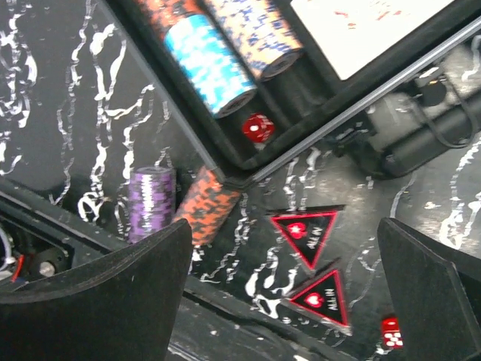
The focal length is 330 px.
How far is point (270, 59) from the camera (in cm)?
22.0
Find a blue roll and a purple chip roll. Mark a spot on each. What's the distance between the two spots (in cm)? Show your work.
Blue roll: at (198, 49), depth ~ 23.5 cm
Purple chip roll: at (151, 183), depth ~ 28.2 cm
Offset in the image plane ~ 11.0 cm
Depth offset = 28.2 - 23.5 = 4.7 cm
Straight-line distance = sqrt(offset in the image plane**2 + depth offset**2) = sqrt(11.0**2 + 4.7**2) = 12.0 cm
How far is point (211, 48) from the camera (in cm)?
23.6
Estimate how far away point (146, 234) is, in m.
0.293
